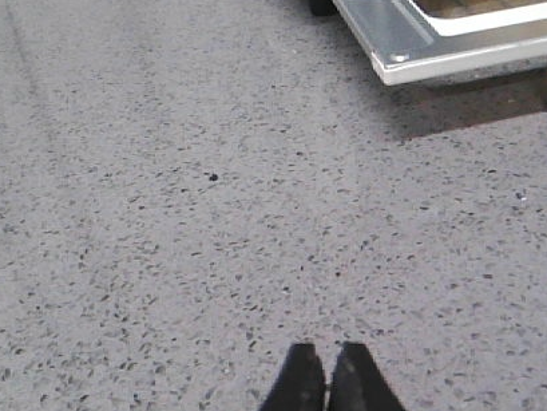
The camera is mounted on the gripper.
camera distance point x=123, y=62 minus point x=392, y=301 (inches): 8
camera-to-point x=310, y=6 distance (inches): 16
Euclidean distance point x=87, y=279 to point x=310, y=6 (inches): 10
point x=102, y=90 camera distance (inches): 14
